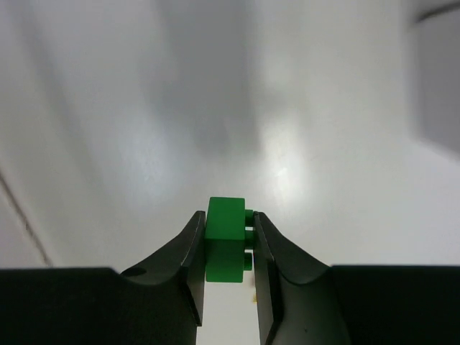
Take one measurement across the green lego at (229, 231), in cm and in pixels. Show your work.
Physical size ≈ 4.1 cm
Edges: (229, 198), (229, 282)
Size in the image = 282 − 198 = 84 px
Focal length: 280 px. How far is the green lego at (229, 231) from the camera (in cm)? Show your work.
Depth = focal length × physical size ÷ size in the image = 280 × 4.1 ÷ 84 = 13.7 cm
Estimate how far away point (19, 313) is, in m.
0.031
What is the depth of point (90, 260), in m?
0.274
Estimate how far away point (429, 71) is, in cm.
21.2
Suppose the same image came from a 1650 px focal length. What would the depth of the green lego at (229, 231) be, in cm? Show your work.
Depth = focal length × physical size ÷ size in the image = 1650 × 4.1 ÷ 84 = 80.5 cm
